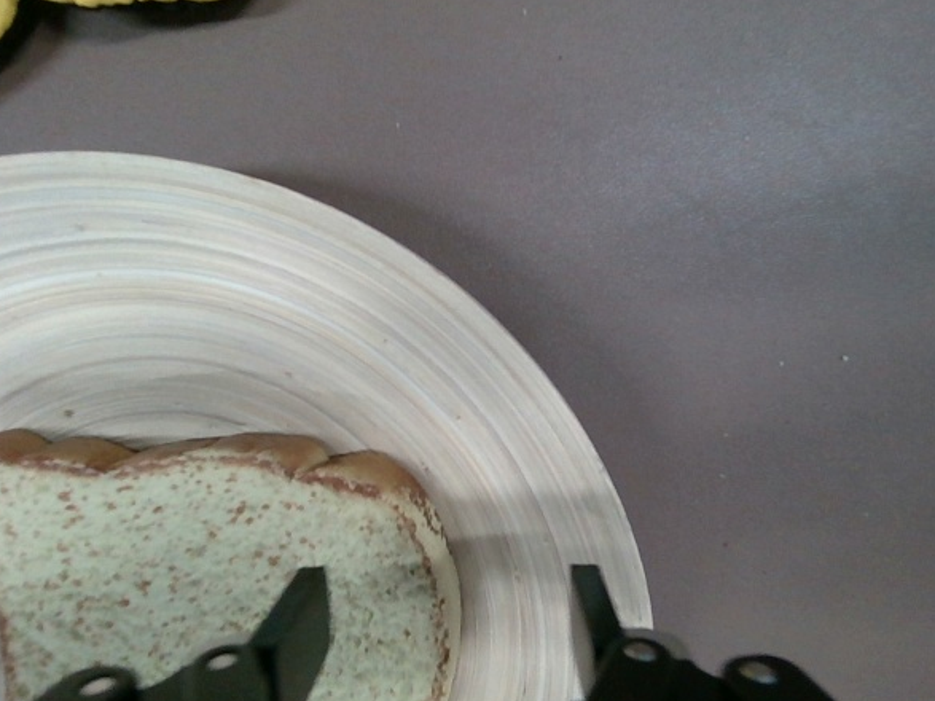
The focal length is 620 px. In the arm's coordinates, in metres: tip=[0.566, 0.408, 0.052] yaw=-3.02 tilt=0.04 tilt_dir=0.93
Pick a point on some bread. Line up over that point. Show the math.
Bread: at (133, 560)
Where the gripper would land: (455, 552)
Error right in the image ≈ -0.095 m
Error up in the image ≈ 0.001 m
Image right, in the arm's axes = (cos(yaw), sin(yaw)) = (cos(-3.02), sin(-3.02)) = (-0.993, -0.121)
Image up, in the arm's axes = (-sin(yaw), cos(yaw)) = (0.121, -0.993)
Move = error right × image right + error up × image up = -0.095 × (-0.993, -0.121) + 0.001 × (0.121, -0.993) = (0.094, 0.011) m
Target = tip + move = (0.566, 0.408) + (0.094, 0.011) = (0.660, 0.419) m
Distance to move = √(0.094² + 0.011²) = 0.095 m
Lined up before the move (within 0.02 m)? 0.095 ≥ 0.02, so no
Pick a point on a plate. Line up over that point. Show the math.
Plate: at (164, 300)
Where the gripper would land: (455, 552)
Error right in the image ≈ -0.079 m
Error up in the image ≈ 0.077 m
Image right, in the arm's axes = (cos(yaw), sin(yaw)) = (cos(-3.02), sin(-3.02)) = (-0.993, -0.121)
Image up, in the arm's axes = (-sin(yaw), cos(yaw)) = (0.121, -0.993)
Move = error right × image right + error up × image up = -0.079 × (-0.993, -0.121) + 0.077 × (0.121, -0.993) = (0.088, -0.067) m
Target = tip + move = (0.566, 0.408) + (0.088, -0.067) = (0.654, 0.341) m
Distance to move = √(0.088² + (-0.067)²) = 0.111 m
Lined up before the move (within 0.02 m)? 0.111 ≥ 0.02, so no
